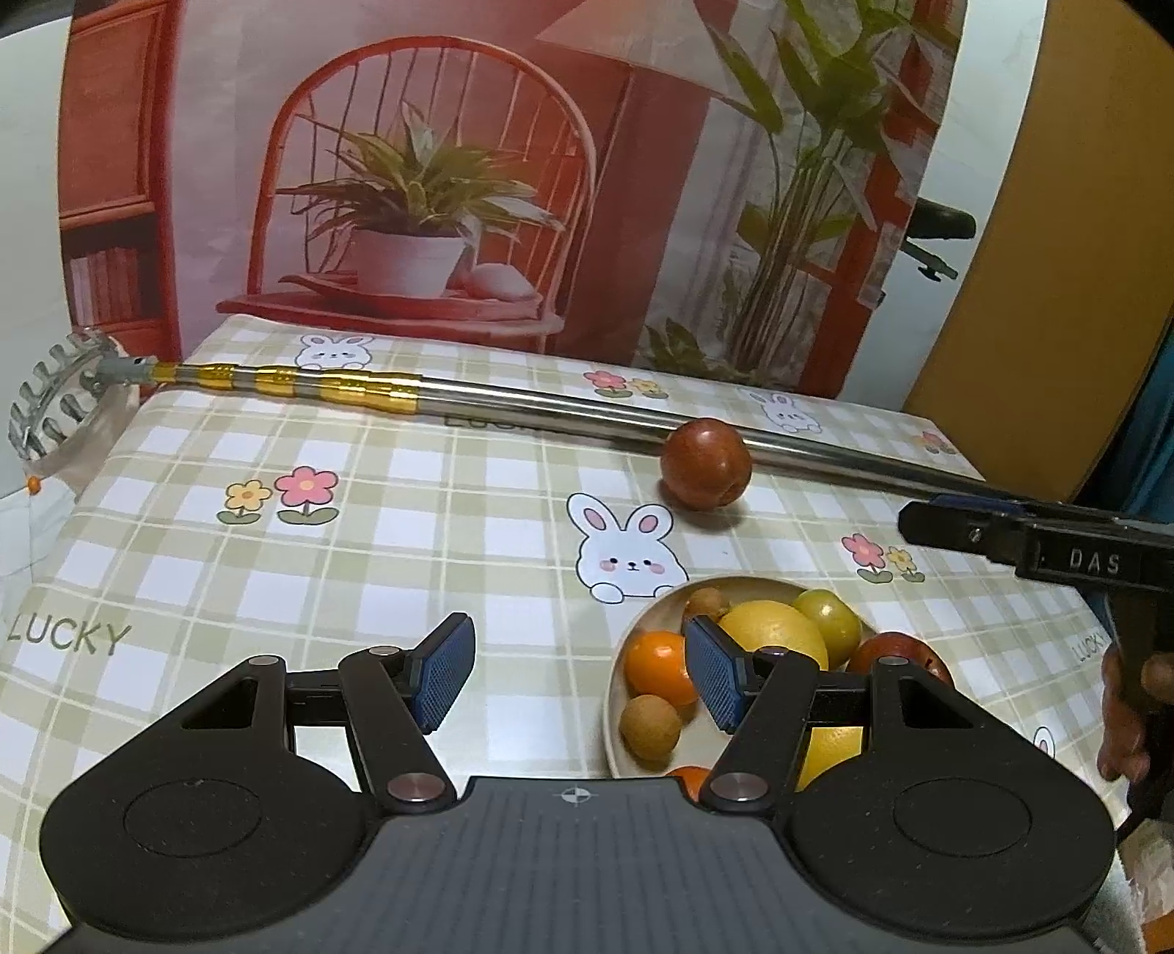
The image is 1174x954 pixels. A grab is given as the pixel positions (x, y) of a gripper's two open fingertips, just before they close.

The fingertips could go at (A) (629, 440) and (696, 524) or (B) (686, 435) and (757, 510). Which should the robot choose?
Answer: B

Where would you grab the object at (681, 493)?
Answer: [[649, 446], [759, 495]]

